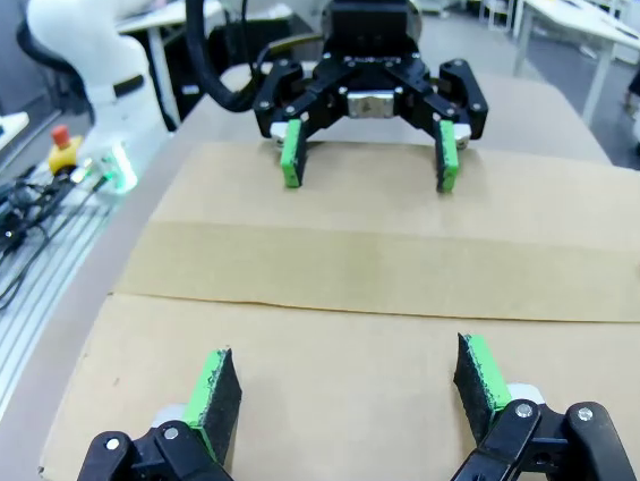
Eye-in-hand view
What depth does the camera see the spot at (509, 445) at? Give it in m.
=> Approx. 0.078 m.
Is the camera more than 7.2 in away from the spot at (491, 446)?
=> No.
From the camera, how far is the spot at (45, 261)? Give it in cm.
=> Approx. 55.6 cm.
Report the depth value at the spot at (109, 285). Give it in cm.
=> Approx. 34.0 cm.
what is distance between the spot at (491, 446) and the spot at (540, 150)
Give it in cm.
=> Approx. 48.9 cm.
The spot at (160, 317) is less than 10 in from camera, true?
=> Yes.
